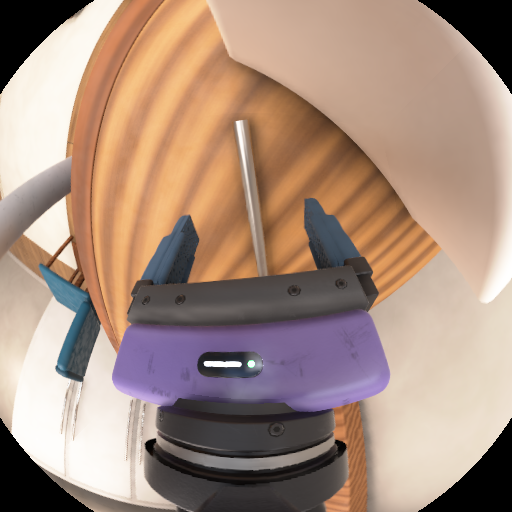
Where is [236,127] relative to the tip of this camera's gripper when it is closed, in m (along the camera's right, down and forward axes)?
(-0.011, -0.085, -0.015)

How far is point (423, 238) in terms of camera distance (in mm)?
237

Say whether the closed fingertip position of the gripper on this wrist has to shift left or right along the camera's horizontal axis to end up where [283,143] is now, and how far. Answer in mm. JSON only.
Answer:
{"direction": "right", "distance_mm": 34}

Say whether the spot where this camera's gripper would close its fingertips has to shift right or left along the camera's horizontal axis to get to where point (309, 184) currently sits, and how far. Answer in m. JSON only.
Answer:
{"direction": "right", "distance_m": 0.067}

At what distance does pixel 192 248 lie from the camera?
0.144 metres

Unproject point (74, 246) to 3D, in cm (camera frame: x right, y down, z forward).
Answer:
(-164.3, -8.6, 106.5)

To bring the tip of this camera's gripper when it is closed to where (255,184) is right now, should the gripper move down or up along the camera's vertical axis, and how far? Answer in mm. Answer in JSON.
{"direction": "up", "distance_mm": 42}

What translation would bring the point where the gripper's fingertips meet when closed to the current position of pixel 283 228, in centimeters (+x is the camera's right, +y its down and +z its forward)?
(4.2, -0.4, 7.8)

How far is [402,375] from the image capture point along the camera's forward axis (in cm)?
43.6

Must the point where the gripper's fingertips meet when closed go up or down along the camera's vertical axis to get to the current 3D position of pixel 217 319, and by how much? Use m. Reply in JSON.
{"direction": "down", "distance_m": 0.052}

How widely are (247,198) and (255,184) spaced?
0.058 ft

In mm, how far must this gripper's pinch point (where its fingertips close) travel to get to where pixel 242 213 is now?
66

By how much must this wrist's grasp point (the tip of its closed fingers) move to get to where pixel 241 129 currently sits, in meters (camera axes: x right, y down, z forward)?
(-0.006, -0.083, -0.014)

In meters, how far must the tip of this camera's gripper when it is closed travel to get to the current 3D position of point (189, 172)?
0.093

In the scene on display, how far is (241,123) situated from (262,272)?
0.191 m

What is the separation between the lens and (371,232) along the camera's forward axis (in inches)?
9.13

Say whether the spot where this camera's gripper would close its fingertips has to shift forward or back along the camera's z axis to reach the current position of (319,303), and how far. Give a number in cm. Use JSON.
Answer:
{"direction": "back", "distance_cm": 9.4}

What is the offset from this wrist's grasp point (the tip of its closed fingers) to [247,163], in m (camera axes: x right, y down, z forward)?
(-0.001, -0.058, 0.008)

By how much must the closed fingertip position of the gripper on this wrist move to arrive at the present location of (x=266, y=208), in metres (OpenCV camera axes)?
(0.019, -0.025, 0.059)
